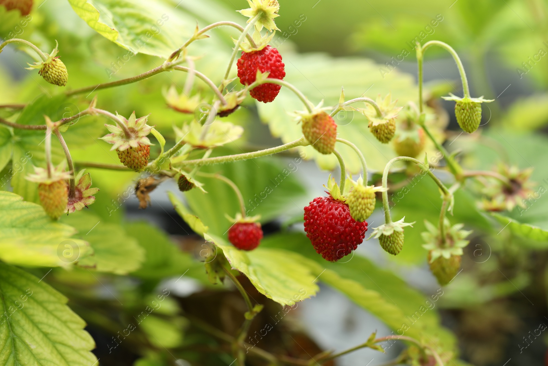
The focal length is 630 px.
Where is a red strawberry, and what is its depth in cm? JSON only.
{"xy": [333, 228], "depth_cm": 12.2}
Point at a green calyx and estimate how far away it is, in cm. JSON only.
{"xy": [449, 241], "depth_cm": 14.3}
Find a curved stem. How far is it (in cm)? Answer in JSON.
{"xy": [245, 154], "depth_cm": 12.1}
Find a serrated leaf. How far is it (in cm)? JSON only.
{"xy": [272, 271], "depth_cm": 14.3}
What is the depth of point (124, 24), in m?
0.134
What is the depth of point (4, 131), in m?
0.131
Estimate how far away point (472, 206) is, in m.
0.167
